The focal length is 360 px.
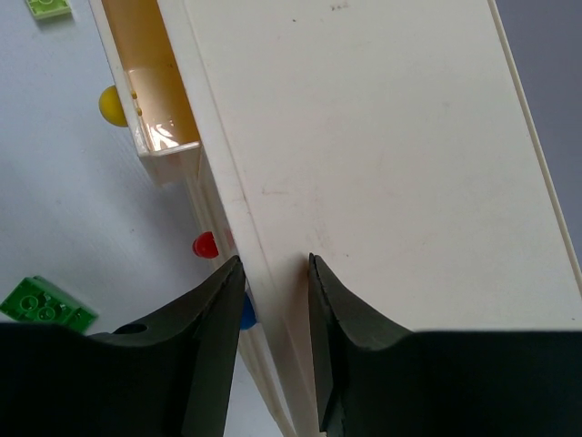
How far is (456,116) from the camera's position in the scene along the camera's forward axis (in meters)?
0.169

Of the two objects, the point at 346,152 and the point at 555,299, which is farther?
the point at 555,299

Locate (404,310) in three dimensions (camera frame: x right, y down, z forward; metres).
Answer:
(0.049, 0.038, 0.154)

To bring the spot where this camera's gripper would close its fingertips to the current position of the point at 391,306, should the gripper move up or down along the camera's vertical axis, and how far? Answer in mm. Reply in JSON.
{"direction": "down", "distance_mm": 19}

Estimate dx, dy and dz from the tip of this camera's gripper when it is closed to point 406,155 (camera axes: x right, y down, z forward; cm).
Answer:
(5.8, -4.7, 1.0)

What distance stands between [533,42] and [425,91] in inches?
18.78

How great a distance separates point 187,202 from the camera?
1.186 feet

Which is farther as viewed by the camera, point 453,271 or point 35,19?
point 35,19

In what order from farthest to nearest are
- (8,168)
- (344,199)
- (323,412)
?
1. (8,168)
2. (344,199)
3. (323,412)

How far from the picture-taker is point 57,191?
12.97 inches

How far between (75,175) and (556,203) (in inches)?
14.83

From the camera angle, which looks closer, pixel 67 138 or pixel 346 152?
pixel 346 152

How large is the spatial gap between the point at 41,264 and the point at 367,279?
31.2 centimetres

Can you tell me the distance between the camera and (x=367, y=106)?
0.155m

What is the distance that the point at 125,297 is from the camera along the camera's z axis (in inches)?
13.34

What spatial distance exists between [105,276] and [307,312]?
0.876 ft

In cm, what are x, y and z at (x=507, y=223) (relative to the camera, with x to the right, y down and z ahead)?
(10.7, 0.0, 17.4)

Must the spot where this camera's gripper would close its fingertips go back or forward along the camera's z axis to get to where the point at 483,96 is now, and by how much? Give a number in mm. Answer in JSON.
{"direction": "forward", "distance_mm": 25}

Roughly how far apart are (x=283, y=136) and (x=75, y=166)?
279mm

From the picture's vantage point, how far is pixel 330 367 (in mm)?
74

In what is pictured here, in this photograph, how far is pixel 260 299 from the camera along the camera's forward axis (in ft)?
0.444

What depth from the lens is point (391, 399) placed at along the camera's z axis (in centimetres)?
4.3

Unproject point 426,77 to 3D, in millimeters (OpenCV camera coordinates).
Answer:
(63, -68, 165)

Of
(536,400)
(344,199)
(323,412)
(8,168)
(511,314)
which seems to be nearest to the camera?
(536,400)

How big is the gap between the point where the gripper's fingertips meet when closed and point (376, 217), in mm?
47

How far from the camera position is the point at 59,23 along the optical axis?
34.0 centimetres

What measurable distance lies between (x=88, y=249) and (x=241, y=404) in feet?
0.703
